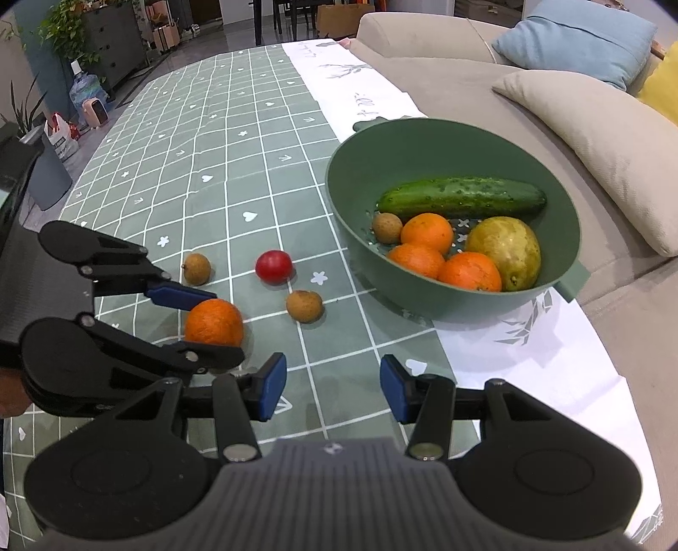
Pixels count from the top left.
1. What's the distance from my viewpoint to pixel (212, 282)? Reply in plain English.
The camera is separated from pixel (212, 282) by 26.7 cm.
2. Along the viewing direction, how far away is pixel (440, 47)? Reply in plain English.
The camera is separated from pixel (440, 47) by 65.7 cm.
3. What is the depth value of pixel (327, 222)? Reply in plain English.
Pixel (327, 222) lies at roughly 30.0 cm from the camera.
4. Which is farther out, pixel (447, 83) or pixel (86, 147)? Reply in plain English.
Of pixel (447, 83) and pixel (86, 147), the one with the larger depth is pixel (86, 147).
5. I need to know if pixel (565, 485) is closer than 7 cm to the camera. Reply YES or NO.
YES
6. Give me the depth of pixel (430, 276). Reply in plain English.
The camera depth at pixel (430, 276) is 21.0 cm.
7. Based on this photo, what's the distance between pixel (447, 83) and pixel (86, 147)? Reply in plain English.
Measured point to point, pixel (447, 83) and pixel (86, 147) are 210.2 cm apart.
